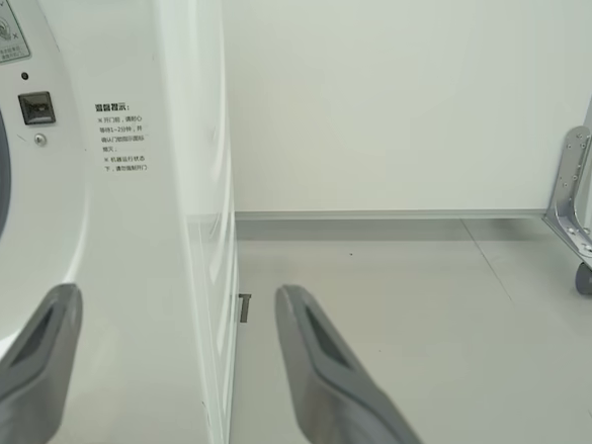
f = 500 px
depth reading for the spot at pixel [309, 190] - 96.2 cm
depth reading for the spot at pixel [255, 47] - 81.8 cm
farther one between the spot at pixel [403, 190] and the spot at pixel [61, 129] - the spot at pixel [403, 190]
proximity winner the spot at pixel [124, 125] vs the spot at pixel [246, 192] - the spot at pixel [124, 125]
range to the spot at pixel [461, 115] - 90.4 cm
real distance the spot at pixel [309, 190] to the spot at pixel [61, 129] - 68.5 cm
